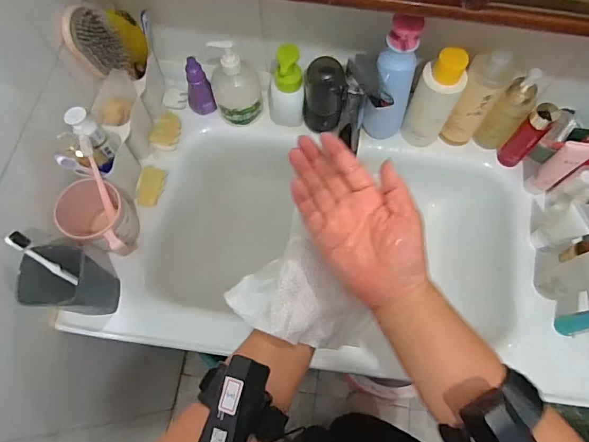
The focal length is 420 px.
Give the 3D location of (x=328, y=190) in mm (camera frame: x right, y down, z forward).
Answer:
(32, -28, 380)

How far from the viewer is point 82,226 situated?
660 millimetres

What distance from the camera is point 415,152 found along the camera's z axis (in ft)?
2.50

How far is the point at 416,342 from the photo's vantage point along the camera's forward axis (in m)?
0.33

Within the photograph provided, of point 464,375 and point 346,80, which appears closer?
point 464,375

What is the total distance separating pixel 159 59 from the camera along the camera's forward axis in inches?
29.89

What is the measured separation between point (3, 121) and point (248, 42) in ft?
1.21

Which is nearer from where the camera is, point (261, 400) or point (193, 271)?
point (261, 400)

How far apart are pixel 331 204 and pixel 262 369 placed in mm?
153

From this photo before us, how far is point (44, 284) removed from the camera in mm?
555

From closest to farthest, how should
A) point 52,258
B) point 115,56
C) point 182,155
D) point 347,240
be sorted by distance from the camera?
point 347,240
point 52,258
point 115,56
point 182,155

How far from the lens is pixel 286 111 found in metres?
0.74

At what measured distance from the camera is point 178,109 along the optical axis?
2.482 feet

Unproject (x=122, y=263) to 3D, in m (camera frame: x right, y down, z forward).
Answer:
(-0.274, 0.068, 0.673)

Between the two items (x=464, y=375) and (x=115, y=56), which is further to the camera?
(x=115, y=56)

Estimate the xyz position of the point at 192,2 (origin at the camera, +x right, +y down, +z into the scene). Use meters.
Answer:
(-0.167, -0.357, 0.687)

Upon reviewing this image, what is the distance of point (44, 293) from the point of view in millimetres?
557

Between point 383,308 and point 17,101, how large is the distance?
0.50 m

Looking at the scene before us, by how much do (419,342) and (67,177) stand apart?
1.814 feet

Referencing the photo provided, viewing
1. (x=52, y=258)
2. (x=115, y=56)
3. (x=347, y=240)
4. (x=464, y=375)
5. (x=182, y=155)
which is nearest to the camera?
(x=464, y=375)

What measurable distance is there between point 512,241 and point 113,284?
2.134 feet

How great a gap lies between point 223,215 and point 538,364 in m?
0.59

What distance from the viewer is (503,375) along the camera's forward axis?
313 millimetres
